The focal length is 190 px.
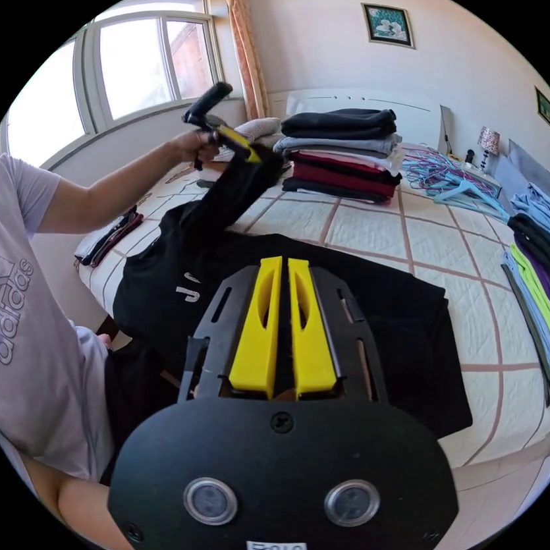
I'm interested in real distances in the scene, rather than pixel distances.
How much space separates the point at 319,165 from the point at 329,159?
0.099ft

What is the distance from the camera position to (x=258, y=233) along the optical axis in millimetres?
344

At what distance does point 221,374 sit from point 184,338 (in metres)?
0.191

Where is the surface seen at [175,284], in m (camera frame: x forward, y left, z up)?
(0.271, 0.158, -0.014)

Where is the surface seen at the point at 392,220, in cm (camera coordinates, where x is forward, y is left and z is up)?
(32.4, -23.7, 11.5)

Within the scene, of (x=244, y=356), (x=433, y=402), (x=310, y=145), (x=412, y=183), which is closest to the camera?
(x=244, y=356)

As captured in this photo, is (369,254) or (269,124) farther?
(269,124)

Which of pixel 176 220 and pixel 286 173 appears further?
pixel 286 173

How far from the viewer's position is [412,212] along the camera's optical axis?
1.116ft

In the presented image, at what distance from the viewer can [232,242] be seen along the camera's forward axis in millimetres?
322

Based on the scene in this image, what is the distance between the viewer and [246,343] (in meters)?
0.071

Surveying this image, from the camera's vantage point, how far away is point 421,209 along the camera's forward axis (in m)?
0.349

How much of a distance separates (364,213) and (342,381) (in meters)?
0.377

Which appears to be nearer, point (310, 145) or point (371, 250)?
point (371, 250)

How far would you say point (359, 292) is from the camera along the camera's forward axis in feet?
0.698

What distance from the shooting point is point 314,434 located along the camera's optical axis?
0.039 metres

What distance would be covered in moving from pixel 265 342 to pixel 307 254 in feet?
0.702

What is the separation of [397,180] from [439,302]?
26.8cm

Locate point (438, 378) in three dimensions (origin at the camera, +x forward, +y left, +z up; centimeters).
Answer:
(12.5, -16.8, -10.5)

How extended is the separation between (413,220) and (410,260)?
14.1 cm

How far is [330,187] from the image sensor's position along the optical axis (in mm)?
396

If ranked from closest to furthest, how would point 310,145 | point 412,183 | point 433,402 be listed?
point 433,402 → point 310,145 → point 412,183

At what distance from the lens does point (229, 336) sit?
73mm
